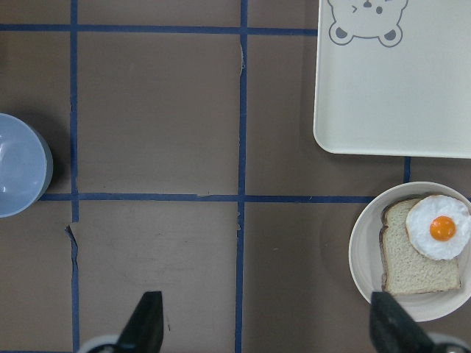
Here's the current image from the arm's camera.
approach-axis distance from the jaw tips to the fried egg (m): 0.309
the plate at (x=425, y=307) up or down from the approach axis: down
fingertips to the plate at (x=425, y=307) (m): 0.436
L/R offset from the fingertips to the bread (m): right 0.229
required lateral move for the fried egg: right
